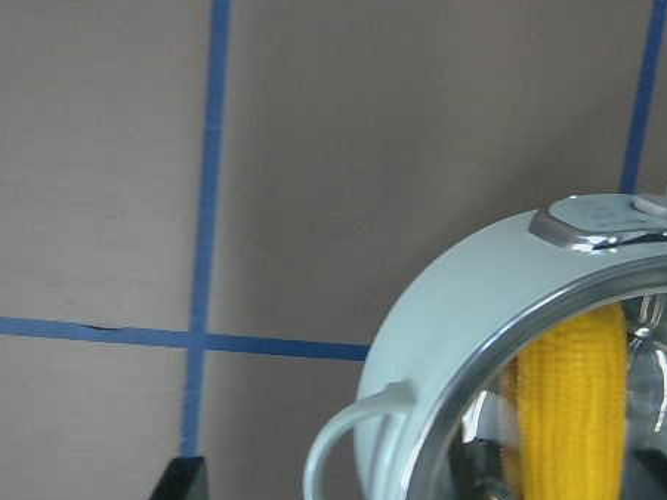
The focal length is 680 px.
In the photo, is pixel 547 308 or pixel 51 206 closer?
pixel 547 308

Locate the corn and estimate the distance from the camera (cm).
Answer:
(576, 429), 31.8 cm

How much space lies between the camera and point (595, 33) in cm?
37.1

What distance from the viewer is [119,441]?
40.3 centimetres

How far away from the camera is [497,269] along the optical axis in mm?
282

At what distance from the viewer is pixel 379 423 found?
0.273 metres

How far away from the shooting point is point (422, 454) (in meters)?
0.262

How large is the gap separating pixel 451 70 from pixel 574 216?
11.8cm

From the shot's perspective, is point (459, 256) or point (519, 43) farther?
point (519, 43)

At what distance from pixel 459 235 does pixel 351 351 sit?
0.092 m

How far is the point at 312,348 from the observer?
399mm

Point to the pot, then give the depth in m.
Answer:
(472, 296), 0.275 m

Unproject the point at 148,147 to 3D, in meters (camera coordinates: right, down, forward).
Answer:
(-0.099, -0.055, 0.368)

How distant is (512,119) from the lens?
37.9 cm

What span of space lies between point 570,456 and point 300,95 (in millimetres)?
226

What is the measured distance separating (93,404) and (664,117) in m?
0.366

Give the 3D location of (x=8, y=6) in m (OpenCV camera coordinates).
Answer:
(-0.165, -0.123, 0.347)

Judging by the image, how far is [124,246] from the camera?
0.378 meters

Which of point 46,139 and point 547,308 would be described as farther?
point 46,139
